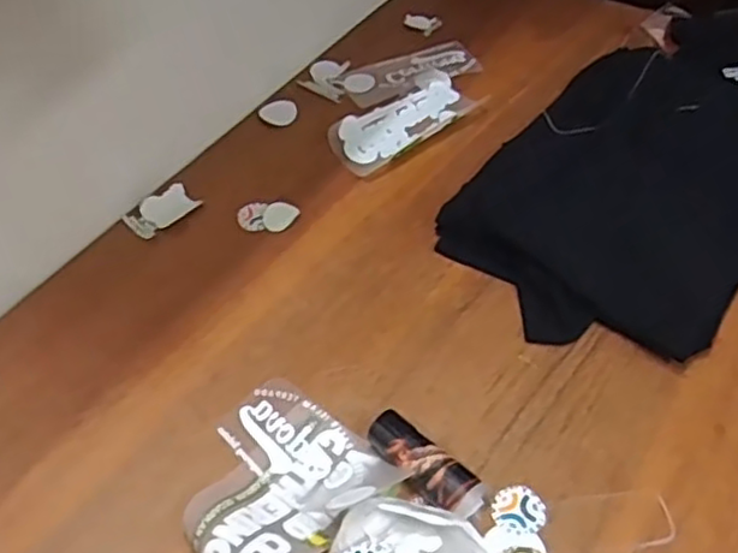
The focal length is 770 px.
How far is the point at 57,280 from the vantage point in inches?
43.89

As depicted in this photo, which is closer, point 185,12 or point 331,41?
point 185,12

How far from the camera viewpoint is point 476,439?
0.88m

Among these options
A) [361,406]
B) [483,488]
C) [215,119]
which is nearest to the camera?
[483,488]

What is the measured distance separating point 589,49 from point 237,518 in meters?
1.02

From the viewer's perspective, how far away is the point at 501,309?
1001 millimetres

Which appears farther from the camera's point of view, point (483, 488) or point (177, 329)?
point (177, 329)

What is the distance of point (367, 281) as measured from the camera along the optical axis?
1.04 meters

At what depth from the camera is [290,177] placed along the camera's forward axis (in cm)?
118.7

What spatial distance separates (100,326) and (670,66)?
3.170 feet

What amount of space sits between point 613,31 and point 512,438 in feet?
2.90

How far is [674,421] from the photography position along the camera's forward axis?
88.0 centimetres

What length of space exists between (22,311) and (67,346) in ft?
0.43

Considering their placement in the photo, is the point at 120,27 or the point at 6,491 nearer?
the point at 6,491

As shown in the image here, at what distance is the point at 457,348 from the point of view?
0.96 m

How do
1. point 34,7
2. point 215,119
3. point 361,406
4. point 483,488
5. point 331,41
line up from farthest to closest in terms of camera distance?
point 331,41 > point 215,119 > point 34,7 > point 361,406 > point 483,488

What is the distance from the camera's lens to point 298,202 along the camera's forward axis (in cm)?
115.0

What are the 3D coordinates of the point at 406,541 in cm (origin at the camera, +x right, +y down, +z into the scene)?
(3.8, 26.8, 77.6)

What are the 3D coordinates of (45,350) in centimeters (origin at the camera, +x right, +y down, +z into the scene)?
(-42.8, 9.8, 101.4)

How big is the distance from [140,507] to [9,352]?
34.3 cm

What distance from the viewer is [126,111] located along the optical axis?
1.16 metres

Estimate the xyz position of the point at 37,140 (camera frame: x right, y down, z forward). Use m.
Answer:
(-0.459, -0.189, 1.064)

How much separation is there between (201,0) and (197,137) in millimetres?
214
